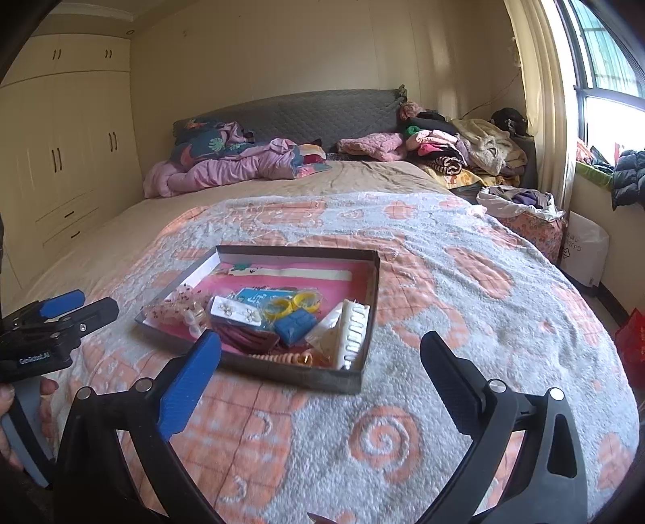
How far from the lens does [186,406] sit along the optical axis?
0.07m

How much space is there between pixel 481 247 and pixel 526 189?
45.62 inches

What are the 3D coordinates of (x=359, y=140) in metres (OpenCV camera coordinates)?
(0.264, -0.837, 1.516)

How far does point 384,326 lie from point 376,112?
6.455 feet

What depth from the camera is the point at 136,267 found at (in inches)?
18.98

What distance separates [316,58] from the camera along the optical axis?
165.2 cm

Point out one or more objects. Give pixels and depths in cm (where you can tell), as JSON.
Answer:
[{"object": "white bag", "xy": [583, 254]}, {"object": "orange coiled hair tie", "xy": [278, 358]}, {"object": "earring card", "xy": [234, 312], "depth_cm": 28.4}]

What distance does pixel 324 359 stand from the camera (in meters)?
0.24

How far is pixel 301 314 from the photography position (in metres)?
0.28

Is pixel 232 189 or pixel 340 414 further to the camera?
pixel 232 189

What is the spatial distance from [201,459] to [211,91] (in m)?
2.68

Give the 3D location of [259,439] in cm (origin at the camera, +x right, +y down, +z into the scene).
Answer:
(-5.4, 15.4, 17.4)

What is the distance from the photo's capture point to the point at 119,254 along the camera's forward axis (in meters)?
0.58

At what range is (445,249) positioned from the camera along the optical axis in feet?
1.42

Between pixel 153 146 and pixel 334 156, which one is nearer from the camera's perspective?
pixel 334 156

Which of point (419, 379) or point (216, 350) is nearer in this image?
point (216, 350)

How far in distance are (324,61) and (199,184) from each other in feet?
5.18

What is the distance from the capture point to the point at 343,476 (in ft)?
0.46
